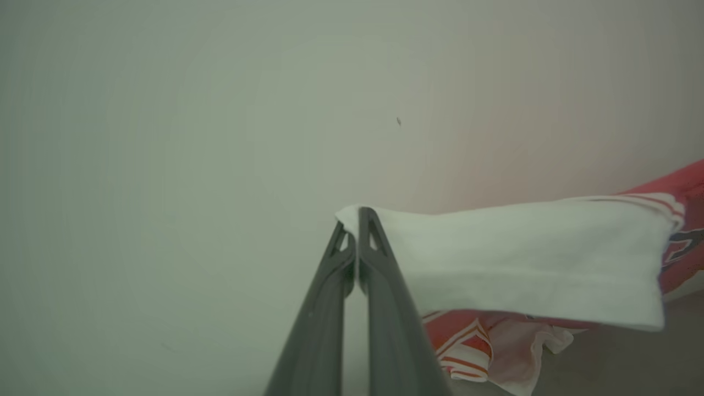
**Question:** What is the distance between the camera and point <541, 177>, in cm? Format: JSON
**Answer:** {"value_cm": 36.6}

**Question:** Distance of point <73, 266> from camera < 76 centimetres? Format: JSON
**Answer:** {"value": true}

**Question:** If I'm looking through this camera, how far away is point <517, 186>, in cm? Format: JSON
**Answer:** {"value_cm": 36.9}

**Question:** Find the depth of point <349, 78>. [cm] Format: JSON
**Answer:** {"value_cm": 32.1}

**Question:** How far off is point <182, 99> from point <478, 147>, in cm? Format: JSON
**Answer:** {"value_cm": 38.0}

